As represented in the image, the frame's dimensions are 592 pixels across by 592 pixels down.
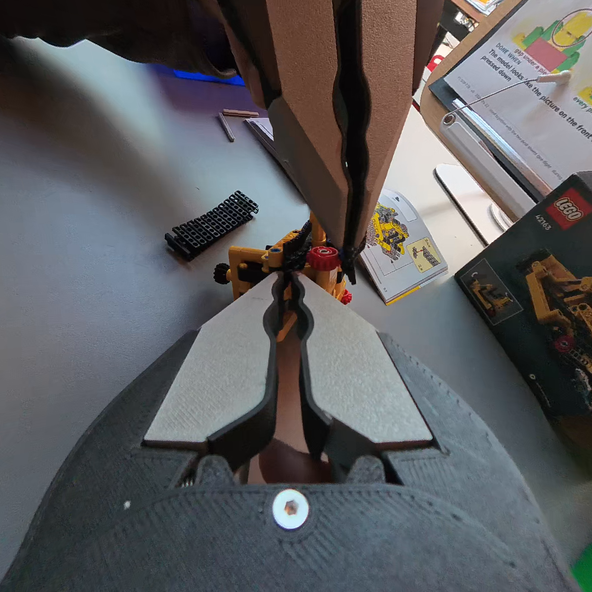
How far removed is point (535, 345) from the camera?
242 millimetres

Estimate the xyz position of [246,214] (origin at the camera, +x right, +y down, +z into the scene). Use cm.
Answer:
(-3.8, -6.2, 23.0)

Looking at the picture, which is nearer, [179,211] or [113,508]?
[113,508]

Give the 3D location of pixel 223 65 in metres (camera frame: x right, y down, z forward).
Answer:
(-0.049, -0.153, 0.201)

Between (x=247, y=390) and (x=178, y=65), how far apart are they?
0.839 feet

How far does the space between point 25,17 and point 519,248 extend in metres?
0.387

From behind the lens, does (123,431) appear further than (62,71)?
No

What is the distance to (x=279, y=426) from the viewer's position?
166mm

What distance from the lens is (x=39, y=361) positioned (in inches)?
5.59

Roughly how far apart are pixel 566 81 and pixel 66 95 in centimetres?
42.9

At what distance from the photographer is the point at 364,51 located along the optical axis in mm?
116

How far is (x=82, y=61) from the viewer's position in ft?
0.898

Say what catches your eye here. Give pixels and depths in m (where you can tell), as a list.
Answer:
- printed sheet [527, 112]: 0.290 m
- white stand [473, 186]
- clipboard [434, 102]: 0.340 m

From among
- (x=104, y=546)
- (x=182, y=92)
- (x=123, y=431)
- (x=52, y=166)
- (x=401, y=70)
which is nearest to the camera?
(x=104, y=546)

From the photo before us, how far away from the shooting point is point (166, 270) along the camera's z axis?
0.192 metres

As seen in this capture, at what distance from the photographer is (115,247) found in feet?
0.619

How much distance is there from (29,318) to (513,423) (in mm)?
322

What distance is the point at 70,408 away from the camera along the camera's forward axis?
0.137 metres
